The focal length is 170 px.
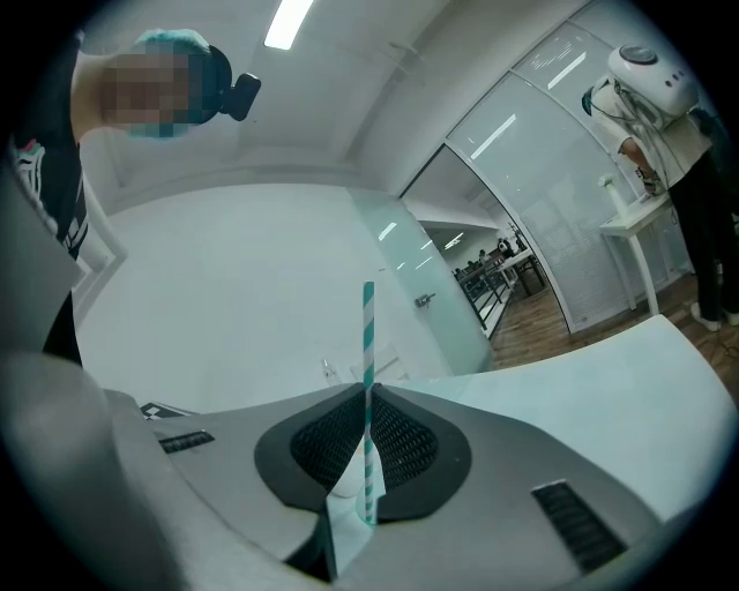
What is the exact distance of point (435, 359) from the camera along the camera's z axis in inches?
50.68

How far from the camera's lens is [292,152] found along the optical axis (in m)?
1.729

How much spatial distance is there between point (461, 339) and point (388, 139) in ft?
8.461

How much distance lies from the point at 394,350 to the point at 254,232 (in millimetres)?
1257

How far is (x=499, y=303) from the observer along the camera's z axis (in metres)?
3.085

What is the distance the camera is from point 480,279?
10.402 ft

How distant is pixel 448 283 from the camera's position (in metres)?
1.740

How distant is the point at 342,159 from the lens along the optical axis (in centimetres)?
216.6

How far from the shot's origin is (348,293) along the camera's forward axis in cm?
118.3

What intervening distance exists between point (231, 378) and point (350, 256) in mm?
1091

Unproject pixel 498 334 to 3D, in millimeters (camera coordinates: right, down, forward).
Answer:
(1840, 581, 2156)

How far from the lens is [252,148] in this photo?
1431 mm

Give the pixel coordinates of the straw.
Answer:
[367, 346]

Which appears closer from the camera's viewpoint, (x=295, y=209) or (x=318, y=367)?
(x=318, y=367)

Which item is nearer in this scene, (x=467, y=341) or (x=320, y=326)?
(x=320, y=326)

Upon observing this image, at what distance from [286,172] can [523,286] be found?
4.221m

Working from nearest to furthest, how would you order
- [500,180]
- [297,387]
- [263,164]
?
[297,387] → [500,180] → [263,164]

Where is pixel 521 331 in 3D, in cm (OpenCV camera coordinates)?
(191.0, 48.1, 178.1)
